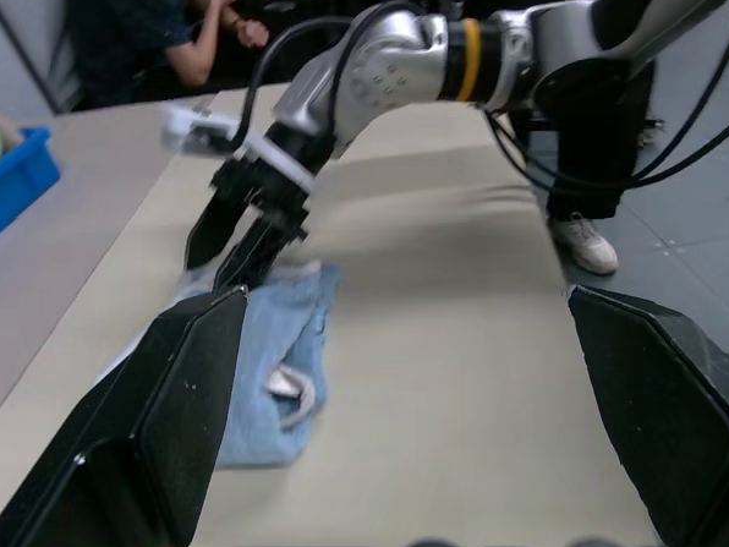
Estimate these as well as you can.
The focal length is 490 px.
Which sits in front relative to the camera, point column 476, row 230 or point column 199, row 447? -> point column 199, row 447
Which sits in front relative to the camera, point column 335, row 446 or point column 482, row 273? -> point column 335, row 446
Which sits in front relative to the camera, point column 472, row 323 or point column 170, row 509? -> point column 170, row 509
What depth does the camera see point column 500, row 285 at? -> 33.1 centimeters
